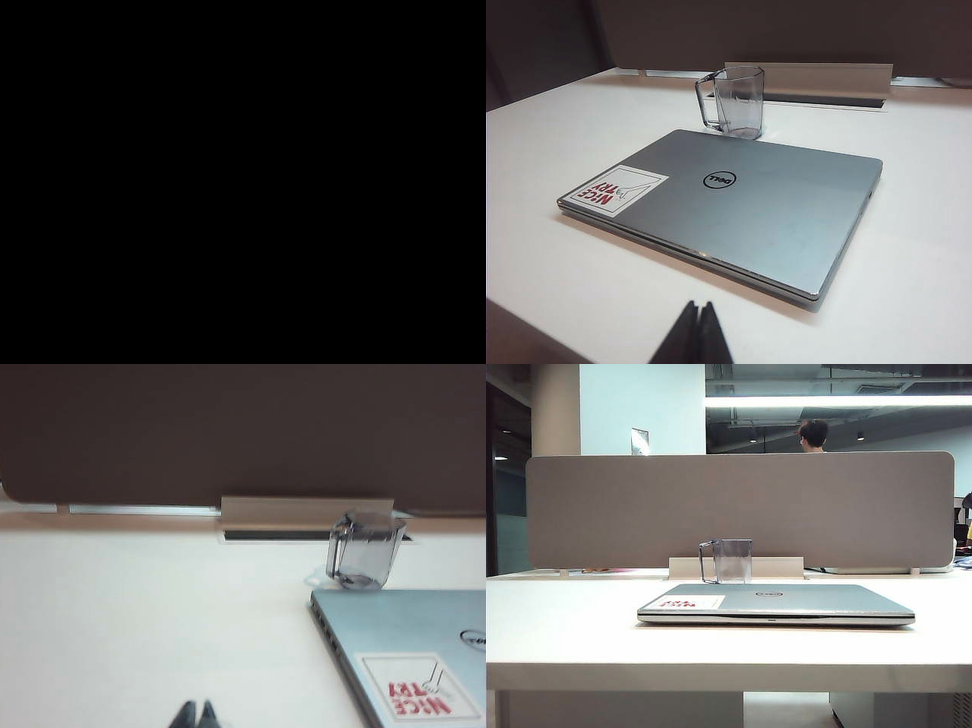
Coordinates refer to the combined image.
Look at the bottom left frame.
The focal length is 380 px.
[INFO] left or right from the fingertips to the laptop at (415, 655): Right
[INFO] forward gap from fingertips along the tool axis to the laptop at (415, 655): 23.5 centimetres
